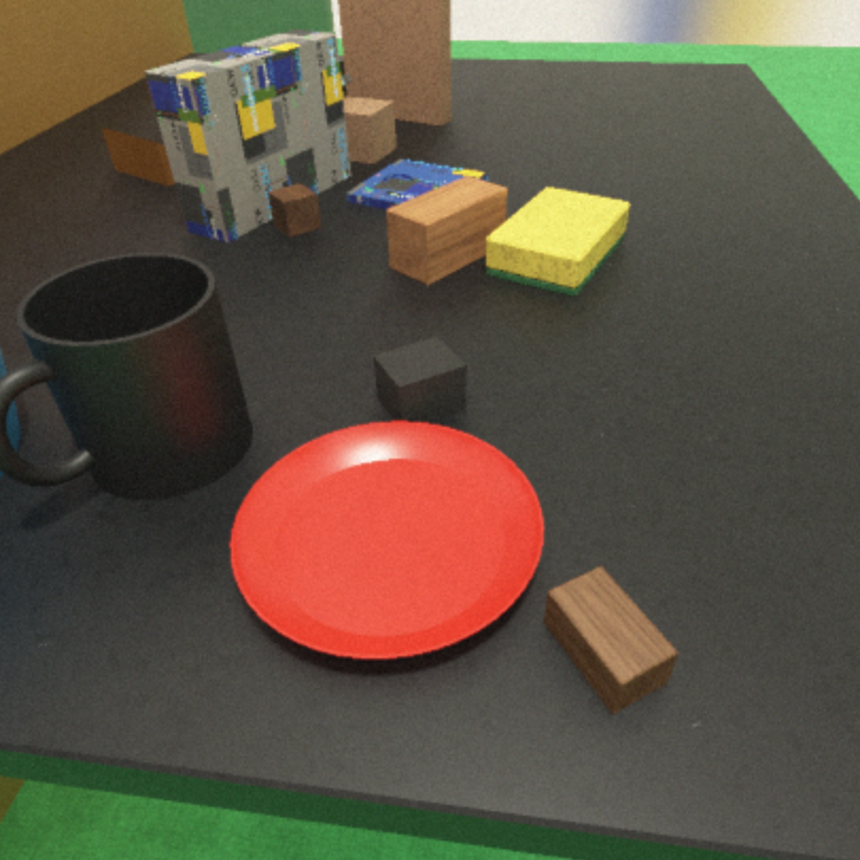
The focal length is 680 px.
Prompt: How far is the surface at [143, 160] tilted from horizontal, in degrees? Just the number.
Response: 90

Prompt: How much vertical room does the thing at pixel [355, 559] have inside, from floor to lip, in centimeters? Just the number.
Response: 1.1

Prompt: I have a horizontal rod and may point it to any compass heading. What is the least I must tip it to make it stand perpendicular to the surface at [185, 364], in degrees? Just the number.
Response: 0

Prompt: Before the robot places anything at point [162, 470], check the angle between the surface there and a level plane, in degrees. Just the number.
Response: 90

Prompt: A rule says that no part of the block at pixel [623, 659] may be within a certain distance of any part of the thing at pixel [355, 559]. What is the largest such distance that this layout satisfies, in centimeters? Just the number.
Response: 1.1

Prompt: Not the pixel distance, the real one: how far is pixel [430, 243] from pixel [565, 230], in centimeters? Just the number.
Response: 10.5

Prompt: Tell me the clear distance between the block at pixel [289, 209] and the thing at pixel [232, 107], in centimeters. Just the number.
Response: 1.0

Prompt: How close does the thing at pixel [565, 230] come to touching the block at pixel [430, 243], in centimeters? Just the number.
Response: 0.8

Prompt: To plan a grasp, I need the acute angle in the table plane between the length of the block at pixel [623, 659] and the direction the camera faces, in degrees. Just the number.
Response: 26

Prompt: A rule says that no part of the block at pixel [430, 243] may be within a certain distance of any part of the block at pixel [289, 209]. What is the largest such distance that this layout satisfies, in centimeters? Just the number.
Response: 10.1

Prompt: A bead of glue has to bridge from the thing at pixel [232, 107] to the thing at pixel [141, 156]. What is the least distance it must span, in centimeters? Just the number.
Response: 9.4

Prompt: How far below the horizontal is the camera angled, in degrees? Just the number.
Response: 40

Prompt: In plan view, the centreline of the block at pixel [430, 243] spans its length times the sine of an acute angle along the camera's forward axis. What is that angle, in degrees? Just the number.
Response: 46

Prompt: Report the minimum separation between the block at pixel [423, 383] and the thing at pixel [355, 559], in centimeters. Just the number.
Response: 0.9

